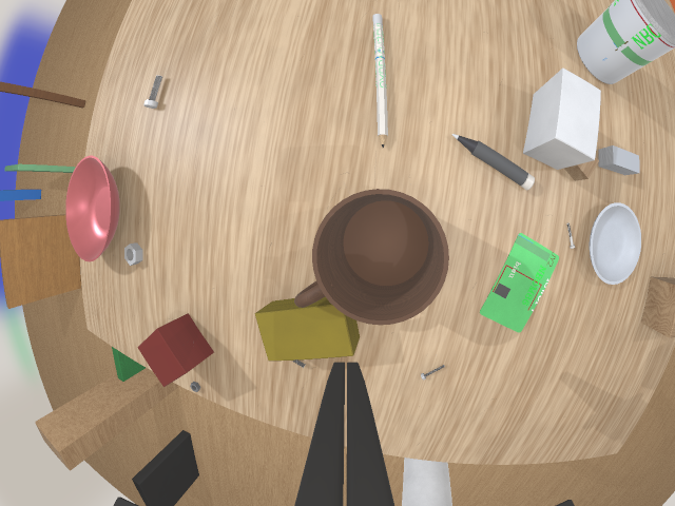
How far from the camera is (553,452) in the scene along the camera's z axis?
0.244 meters

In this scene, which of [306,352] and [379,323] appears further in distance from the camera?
[306,352]

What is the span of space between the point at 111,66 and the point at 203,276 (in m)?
0.408

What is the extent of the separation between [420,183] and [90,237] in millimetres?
464

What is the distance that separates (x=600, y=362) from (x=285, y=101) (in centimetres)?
45.8

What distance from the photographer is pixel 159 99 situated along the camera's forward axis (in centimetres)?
28.9

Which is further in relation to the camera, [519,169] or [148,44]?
[148,44]

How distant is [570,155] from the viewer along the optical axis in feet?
0.552

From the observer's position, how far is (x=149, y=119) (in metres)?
0.296

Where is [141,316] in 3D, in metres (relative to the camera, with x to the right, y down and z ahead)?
(-0.280, 0.091, 0.340)

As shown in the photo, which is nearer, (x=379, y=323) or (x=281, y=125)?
(x=379, y=323)

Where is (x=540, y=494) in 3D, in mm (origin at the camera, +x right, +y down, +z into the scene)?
(1406, 1676, 1124)

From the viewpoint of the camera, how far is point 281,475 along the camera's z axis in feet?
4.824

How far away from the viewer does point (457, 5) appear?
0.205 m

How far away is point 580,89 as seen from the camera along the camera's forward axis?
142 mm

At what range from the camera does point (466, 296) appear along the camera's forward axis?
24.8cm

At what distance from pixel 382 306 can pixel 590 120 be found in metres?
0.223
